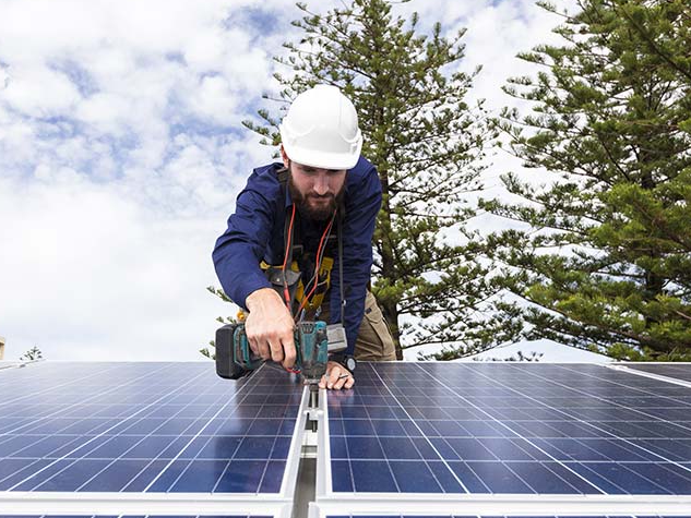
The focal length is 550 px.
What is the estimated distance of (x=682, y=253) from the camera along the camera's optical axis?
1114cm

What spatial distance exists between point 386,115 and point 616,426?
41.4 feet

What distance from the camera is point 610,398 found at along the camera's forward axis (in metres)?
2.60

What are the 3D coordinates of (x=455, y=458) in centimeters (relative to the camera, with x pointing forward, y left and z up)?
(160, -32, -58)

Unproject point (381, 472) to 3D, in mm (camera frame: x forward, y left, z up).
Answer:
(1441, -94, -564)

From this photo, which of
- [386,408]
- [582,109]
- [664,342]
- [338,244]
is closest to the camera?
[386,408]

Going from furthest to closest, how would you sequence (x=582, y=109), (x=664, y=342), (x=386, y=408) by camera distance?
(x=582, y=109), (x=664, y=342), (x=386, y=408)

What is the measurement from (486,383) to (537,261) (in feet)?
34.9

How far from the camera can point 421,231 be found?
13345 mm

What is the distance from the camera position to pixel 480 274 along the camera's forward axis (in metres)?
13.8

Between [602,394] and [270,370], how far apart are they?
1841 millimetres

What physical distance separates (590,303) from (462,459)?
409 inches

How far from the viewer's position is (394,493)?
51.4 inches

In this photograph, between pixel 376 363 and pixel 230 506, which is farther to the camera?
pixel 376 363

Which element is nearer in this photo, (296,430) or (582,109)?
(296,430)

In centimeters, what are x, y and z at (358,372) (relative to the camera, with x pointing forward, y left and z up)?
(325, -8, -67)

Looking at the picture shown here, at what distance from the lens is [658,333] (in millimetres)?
10404

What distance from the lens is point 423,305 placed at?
13.9 metres

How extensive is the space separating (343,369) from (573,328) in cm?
1172

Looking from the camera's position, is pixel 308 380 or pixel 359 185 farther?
pixel 359 185

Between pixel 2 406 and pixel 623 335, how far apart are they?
12086mm

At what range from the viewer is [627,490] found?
142 centimetres

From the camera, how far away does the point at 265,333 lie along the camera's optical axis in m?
2.06
